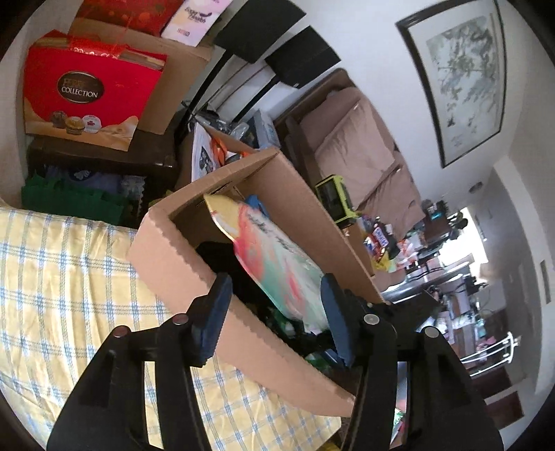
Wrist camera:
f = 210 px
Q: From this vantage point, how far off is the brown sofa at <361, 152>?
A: 86.8 cm
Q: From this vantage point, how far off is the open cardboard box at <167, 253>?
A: 14.0 cm
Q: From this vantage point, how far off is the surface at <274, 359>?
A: 16.1 cm
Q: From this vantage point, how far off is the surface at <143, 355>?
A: 6.0 cm
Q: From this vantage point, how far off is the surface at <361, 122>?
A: 77.8 cm
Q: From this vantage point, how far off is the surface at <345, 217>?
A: 57.1 cm
